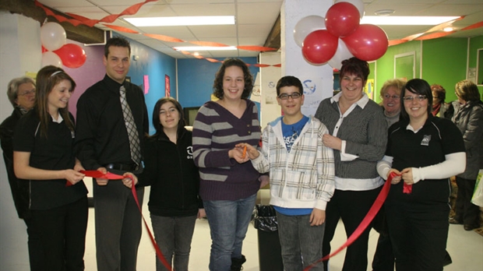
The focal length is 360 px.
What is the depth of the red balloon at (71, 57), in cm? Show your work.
Edges: (64, 44), (80, 66)
Actual size ≈ 30.0 cm
Size in the image = √((80 - 64)² + (66 - 44)²) = 27 px
Depth = focal length × actual size / size in the image = 360 × 30.0 / 27 = 400.0 cm
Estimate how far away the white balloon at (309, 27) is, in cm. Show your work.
Edges: (294, 39), (324, 18)
Actual size ≈ 29.5 cm
Size in the image = √((324 - 294)² + (39 - 18)²) = 37 px
Depth = focal length × actual size / size in the image = 360 × 29.5 / 37 = 287.0 cm
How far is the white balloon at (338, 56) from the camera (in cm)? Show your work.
Edges: (328, 64), (346, 46)
Actual size ≈ 19.5 cm
Size in the image = √((346 - 328)² + (64 - 46)²) = 25 px
Depth = focal length × actual size / size in the image = 360 × 19.5 / 25 = 280.8 cm
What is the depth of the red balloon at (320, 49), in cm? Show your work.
Edges: (301, 46), (337, 46)
Actual size ≈ 26.6 cm
Size in the image = 337 - 301 = 36 px
Depth = focal length × actual size / size in the image = 360 × 26.6 / 36 = 266.0 cm
